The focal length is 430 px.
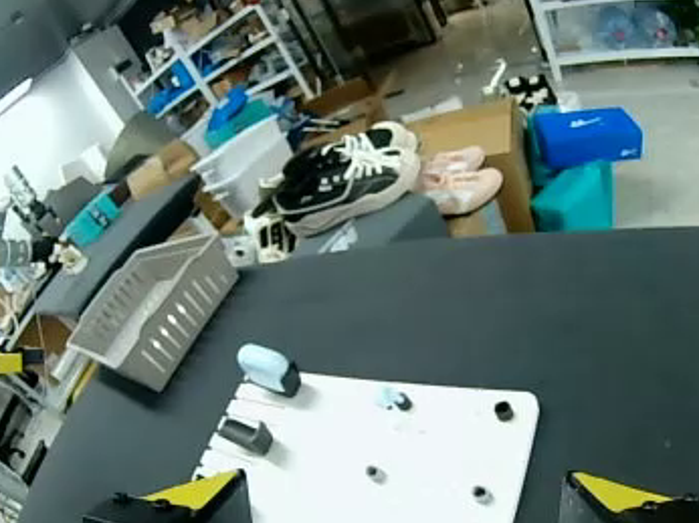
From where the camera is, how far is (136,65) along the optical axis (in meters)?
4.51

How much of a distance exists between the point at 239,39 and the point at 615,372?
412.5 cm

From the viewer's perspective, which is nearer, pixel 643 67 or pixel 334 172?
pixel 334 172

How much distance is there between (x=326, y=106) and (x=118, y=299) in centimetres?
244.2

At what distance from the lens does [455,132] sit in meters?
1.24

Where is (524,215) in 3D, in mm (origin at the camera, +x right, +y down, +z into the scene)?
(492, -143, 1142)

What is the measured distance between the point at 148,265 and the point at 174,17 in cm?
378.7

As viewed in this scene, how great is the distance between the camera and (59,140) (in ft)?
12.80

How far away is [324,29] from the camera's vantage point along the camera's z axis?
11.183ft

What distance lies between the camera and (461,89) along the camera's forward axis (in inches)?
117.52

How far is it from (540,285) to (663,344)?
0.12 metres

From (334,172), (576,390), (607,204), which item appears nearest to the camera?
(576,390)

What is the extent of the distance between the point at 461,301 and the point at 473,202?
0.56m

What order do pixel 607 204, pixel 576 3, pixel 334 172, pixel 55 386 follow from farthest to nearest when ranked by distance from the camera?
pixel 55 386
pixel 576 3
pixel 607 204
pixel 334 172

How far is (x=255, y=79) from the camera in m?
3.68

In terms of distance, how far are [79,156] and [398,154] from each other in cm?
468.4

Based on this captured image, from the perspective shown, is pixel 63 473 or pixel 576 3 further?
pixel 576 3

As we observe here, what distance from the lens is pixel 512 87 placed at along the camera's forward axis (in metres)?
1.50

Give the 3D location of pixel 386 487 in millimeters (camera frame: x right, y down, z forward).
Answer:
(23, 156, 264)

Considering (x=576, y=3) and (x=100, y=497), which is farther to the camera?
(x=576, y=3)

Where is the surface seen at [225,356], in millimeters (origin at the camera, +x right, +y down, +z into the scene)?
(-156, 113, 503)

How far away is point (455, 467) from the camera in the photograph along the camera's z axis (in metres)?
0.25

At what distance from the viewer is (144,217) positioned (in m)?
1.51
